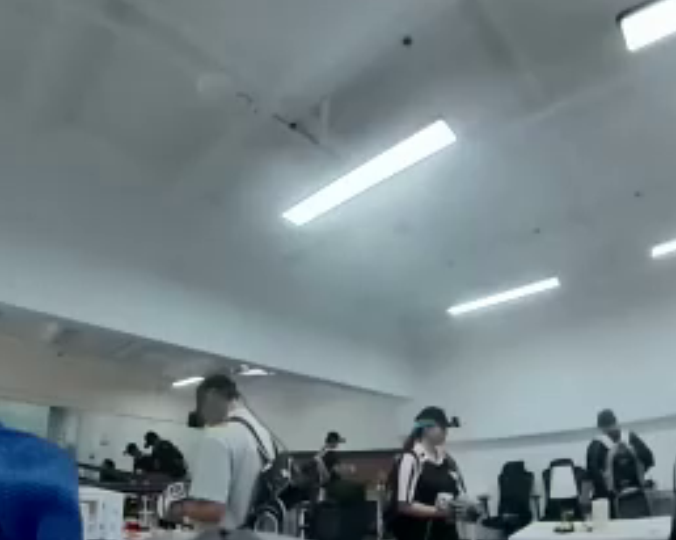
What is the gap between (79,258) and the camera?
2636 millimetres

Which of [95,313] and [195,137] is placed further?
[195,137]

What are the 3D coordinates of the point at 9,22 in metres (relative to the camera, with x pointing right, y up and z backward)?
(-2.038, 1.800, -1.891)

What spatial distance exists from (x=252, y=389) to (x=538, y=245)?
5.11 metres

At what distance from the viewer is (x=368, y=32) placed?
257.0cm

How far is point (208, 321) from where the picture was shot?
3442 mm

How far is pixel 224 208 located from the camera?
3944mm

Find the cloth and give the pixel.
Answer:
[24,491]

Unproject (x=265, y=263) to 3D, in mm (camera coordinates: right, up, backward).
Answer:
(-787, 82, -4343)

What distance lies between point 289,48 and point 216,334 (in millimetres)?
2432

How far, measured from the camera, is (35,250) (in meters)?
2.35

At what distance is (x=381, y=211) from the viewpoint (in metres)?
4.07

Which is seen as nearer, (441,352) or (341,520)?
(341,520)

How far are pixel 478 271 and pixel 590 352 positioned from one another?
184.1cm

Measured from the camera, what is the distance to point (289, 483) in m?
1.29

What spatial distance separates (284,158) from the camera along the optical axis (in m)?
3.47

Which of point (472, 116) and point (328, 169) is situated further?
point (328, 169)

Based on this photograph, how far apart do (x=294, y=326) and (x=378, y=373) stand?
173.3 centimetres
